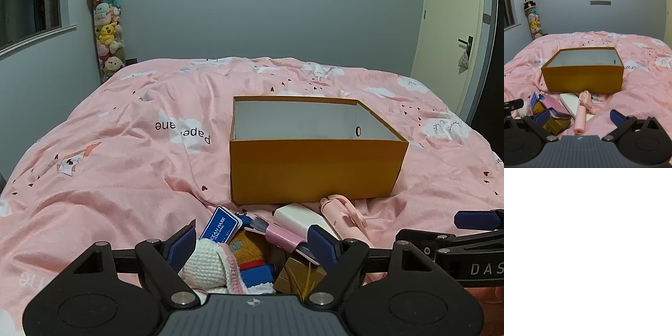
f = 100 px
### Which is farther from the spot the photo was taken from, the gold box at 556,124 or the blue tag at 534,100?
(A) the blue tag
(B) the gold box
A

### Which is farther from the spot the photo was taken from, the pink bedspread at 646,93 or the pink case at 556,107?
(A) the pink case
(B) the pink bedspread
A

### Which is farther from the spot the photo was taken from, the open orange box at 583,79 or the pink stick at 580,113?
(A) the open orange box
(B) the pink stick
A

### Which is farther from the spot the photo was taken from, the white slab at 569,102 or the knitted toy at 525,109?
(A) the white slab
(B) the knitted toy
A

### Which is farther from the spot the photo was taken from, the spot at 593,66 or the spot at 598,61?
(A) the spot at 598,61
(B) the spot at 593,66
A

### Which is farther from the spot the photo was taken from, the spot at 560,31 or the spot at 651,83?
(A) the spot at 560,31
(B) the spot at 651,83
A

